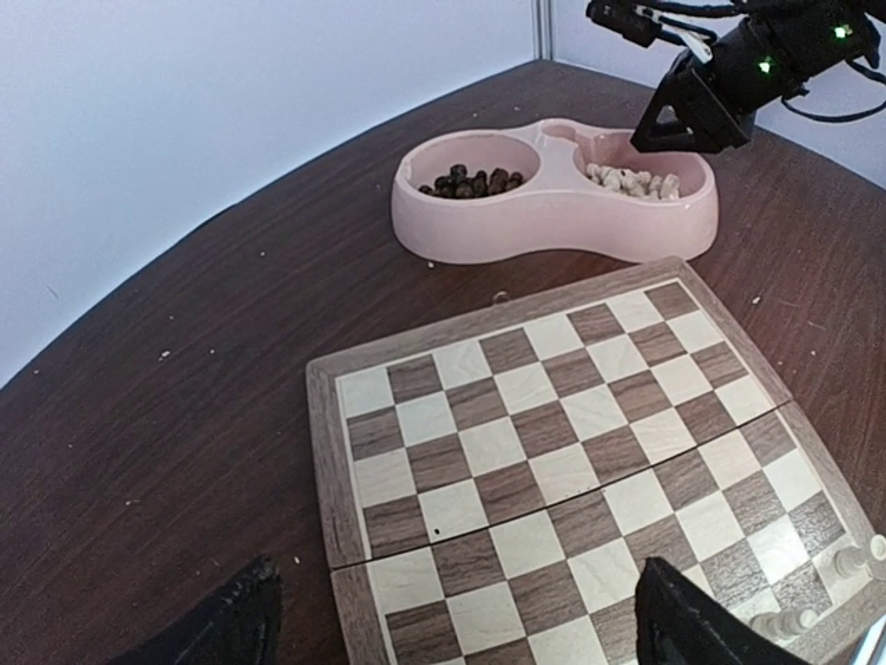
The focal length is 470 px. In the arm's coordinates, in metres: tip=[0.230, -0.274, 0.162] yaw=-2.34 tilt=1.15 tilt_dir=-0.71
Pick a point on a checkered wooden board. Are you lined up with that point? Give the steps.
Checkered wooden board: at (533, 588)
Where the gripper would land, going straight down: (493, 638)
Offset right in the image ≈ 0.019 m
Offset up in the image ≈ 0.024 m
Image right, in the arm's axes = (cos(yaw), sin(yaw)) = (cos(-2.34), sin(-2.34)) = (-0.696, -0.718)
Image up, in the arm's axes = (-sin(yaw), cos(yaw)) = (0.718, -0.696)
Move = offset right * image right + offset up * image up = 0.019 * (-0.696, -0.718) + 0.024 * (0.718, -0.696) = (0.004, -0.030) m
Target = tip + move = (0.230, -0.274) + (0.004, -0.030) = (0.234, -0.304) m
Length of the move = sqrt(0.004^2 + (-0.030)^2) = 0.030 m
Lined up (within 0.02 m)? 0.030 >= 0.02, so no
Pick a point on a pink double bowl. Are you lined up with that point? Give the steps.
Pink double bowl: at (558, 211)
Where the gripper would land, going straight down: (493, 638)
Offset right in the image ≈ 0.065 m
Offset up in the image ≈ 0.298 m
Image right, in the arm's axes = (cos(yaw), sin(yaw)) = (cos(-2.34), sin(-2.34)) = (-0.696, -0.718)
Image up, in the arm's axes = (-sin(yaw), cos(yaw)) = (0.718, -0.696)
Move = offset right * image right + offset up * image up = 0.065 * (-0.696, -0.718) + 0.298 * (0.718, -0.696) = (0.169, -0.254) m
Target = tip + move = (0.230, -0.274) + (0.169, -0.254) = (0.399, -0.528) m
Length of the move = sqrt(0.169^2 + (-0.254)^2) = 0.305 m
Lined up (within 0.02 m)? 0.305 >= 0.02, so no
